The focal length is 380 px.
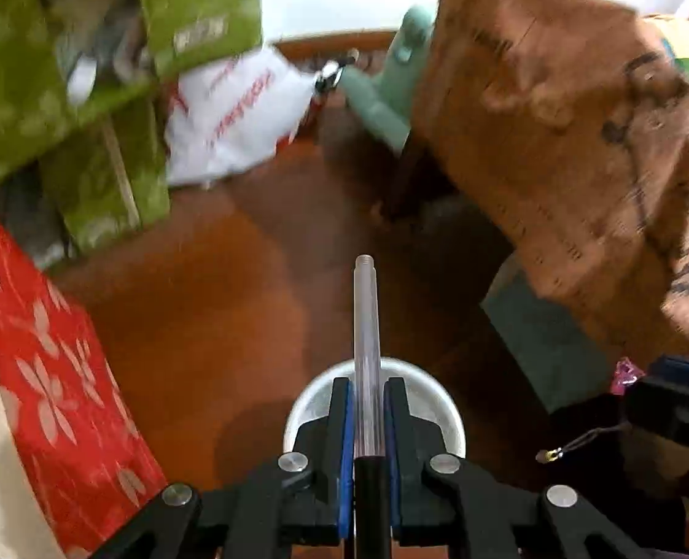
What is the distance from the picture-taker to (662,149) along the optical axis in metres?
0.205

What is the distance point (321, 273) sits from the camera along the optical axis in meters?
0.626

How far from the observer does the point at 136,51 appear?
29.1 centimetres

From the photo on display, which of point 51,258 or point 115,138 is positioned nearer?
point 115,138

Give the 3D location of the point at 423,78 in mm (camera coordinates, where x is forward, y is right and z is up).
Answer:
(427, 97, 260)

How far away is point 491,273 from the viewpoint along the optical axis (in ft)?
2.237

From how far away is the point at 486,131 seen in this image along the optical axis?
1.184ft

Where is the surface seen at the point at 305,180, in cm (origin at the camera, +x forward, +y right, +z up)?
(71.2, -7.7, 19.1)

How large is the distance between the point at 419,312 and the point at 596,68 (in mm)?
462

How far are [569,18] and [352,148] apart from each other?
55.6cm

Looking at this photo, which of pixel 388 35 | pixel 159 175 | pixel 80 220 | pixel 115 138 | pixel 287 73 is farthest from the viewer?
pixel 388 35

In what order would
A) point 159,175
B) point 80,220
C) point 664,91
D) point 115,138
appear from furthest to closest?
1. point 159,175
2. point 80,220
3. point 115,138
4. point 664,91

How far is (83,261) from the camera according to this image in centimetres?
55.7

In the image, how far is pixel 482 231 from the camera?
2.381 ft

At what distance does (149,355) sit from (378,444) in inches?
20.44

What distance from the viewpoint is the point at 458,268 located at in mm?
675

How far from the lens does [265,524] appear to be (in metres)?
0.060

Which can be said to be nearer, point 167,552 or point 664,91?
point 167,552

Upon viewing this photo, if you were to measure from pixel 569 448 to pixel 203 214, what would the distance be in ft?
2.566

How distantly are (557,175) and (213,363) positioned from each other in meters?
0.505

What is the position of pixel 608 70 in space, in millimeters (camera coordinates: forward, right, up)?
(238, 232, 193)

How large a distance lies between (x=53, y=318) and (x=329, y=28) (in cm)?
94.3

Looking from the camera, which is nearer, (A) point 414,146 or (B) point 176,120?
(A) point 414,146
